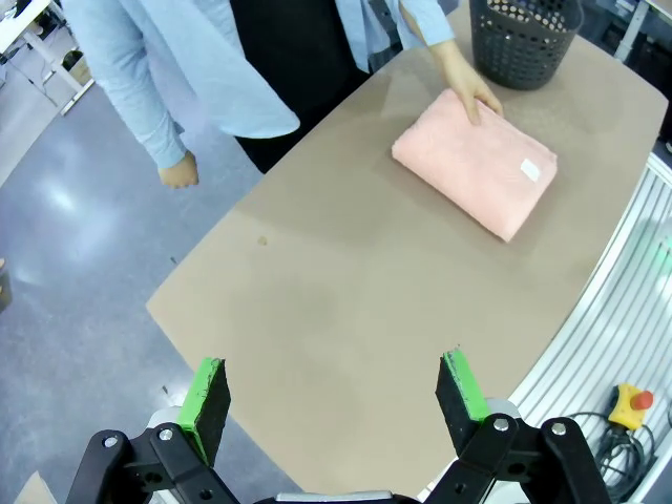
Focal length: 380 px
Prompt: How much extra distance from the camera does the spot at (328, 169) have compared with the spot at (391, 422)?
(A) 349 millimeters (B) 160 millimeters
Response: (B) 160 millimeters

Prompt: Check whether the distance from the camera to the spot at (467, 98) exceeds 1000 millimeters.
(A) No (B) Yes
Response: (A) No

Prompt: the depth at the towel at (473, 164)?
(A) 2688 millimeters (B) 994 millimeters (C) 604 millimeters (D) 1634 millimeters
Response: (C) 604 millimeters

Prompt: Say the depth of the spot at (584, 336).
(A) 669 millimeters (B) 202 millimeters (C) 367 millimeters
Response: (A) 669 millimeters

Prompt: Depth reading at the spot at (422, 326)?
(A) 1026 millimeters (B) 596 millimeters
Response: (B) 596 millimeters

